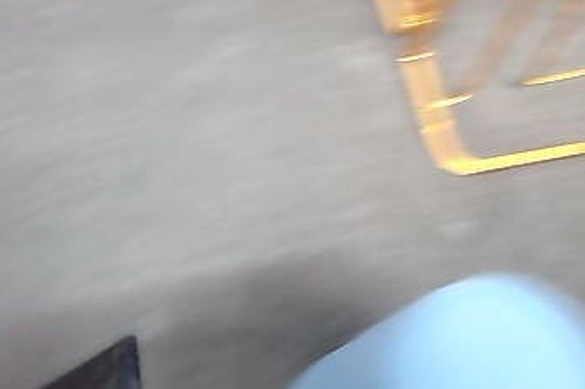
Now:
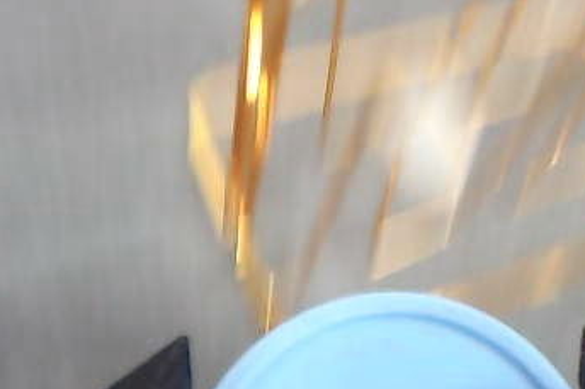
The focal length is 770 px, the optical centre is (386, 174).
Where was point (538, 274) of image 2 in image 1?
out of view
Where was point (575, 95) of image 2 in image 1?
out of view
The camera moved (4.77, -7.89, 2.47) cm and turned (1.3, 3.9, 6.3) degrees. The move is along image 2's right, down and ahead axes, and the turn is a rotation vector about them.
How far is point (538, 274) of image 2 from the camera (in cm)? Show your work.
Match in image 1: out of view, so can't triangulate
Estimated depth ≈ 36.4 cm
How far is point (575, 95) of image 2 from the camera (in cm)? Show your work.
Match in image 1: out of view, so can't triangulate
Estimated depth ≈ 42.2 cm
